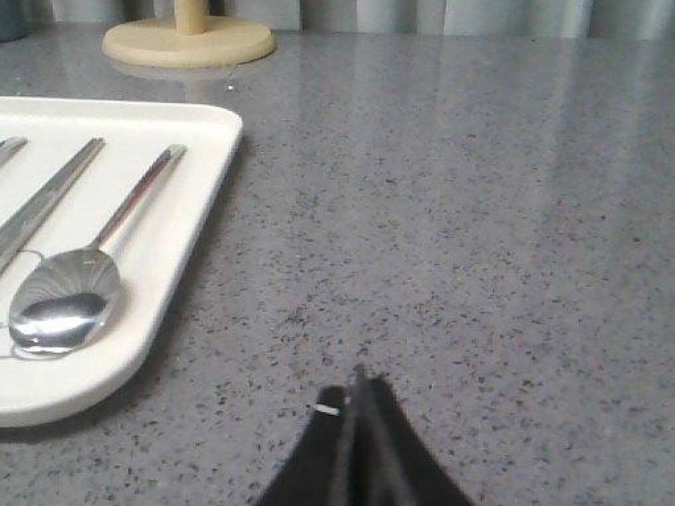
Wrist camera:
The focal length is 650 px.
<question>Length of the straight line joining the spot at pixel (x=79, y=449) and the spot at pixel (x=651, y=234)? (Unit: centimetres) No need to be exact. Number only.</question>
<answer>26</answer>
<question>If you measured from the camera, how much farther would the spot at pixel (x=217, y=194) be than the spot at pixel (x=618, y=451)? (Unit: centimetres) No need to be exact. Number only.</question>
<answer>14</answer>
<question>Need depth of the spot at pixel (x=5, y=161) from the camera. (Unit: centimetres) No need to be exact. Number only.</question>
<answer>36</answer>
<question>Could you work out the distance between the spot at pixel (x=295, y=474) and the spot at pixel (x=418, y=190)? (Unit: centimetres) No need to be exact. Number only.</question>
<answer>27</answer>
<question>Is the spot at pixel (x=418, y=190) more than 10 cm from where the picture was taken? (yes/no)</question>
<answer>Yes.</answer>
